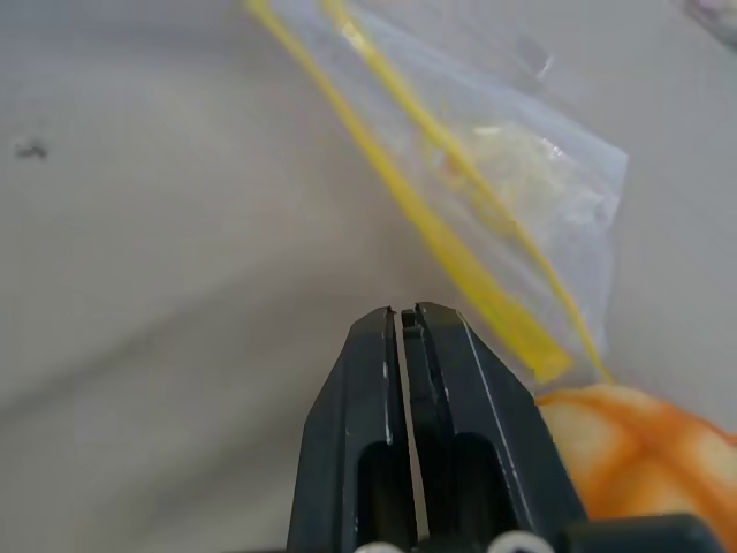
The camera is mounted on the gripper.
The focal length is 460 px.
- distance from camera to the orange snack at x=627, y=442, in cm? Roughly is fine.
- 10 centimetres
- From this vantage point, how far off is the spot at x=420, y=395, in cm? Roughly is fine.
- 7 centimetres
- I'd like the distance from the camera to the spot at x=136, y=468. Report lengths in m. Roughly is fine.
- 0.10 metres
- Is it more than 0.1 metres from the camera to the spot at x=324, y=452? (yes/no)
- no
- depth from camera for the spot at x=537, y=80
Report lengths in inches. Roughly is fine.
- 9 inches
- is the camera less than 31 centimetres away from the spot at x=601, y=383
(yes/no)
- yes
